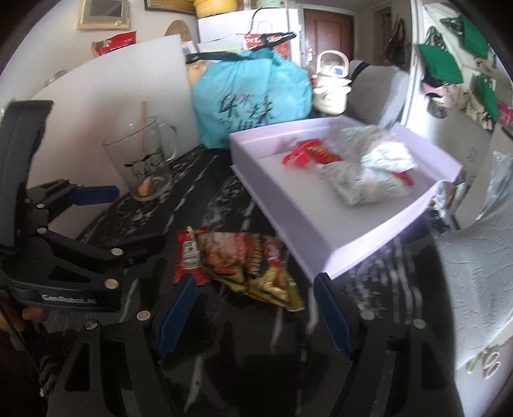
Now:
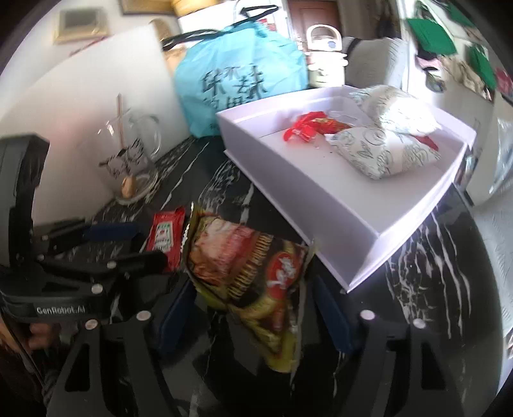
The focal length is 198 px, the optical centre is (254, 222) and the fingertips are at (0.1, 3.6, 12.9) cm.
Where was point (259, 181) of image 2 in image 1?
[259, 198]
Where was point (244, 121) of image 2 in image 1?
[251, 143]
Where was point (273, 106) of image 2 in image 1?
[277, 132]
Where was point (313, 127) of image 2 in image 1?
[308, 154]
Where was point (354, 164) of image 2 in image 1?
[336, 192]
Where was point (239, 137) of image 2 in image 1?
[245, 157]
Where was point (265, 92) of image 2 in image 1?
[272, 118]
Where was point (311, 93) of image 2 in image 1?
[312, 122]
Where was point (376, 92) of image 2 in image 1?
[364, 133]
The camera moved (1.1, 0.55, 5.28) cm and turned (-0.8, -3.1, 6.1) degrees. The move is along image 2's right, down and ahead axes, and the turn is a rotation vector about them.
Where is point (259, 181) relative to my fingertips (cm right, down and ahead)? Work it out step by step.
In image 1: (259, 198)
Lens distortion: small
With the camera's turn undone = (259, 198) rotated by (0.8, 3.1, -6.1) degrees = (267, 194)
Disparity in y = 194 - 181 = 13 px
Pixels from centre = 194 - 222 = -28 px
Depth = (focal length × move down - pixels from centre × move ahead) / disparity = (198 × 0.55 - (-28) × 5.28) / 13 = (108.9 - (-147.84)) / 13 = 256.74 / 13 = 19.7 cm
Right of the camera = (x - centre x) × depth / focal length = (259 - 254) × 19.7 / 198 = 0.5 cm
Down from the camera = (y - centre y) × depth / focal length = (181 - 222) × 19.7 / 198 = -4.1 cm
Offset = (right, down, depth) - fingertips = (0.5, -4.1, 19.7) - (0.1, 3.6, 12.9) = (0.4, -7.7, 6.8) cm
Between the fingers? no
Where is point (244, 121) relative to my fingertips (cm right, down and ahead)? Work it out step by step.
In image 1: (251, 143)
Lens distortion: too large to triangulate
Estimated depth ≈ 23.1 cm
Right of the camera ≈ -1.3 cm
Down from the camera ≈ -13.0 cm
Offset = (right, down, depth) - fingertips = (-1.3, -13.0, 23.1) - (0.1, 3.6, 12.9) = (-1.4, -16.6, 10.2) cm
Between the fingers? no
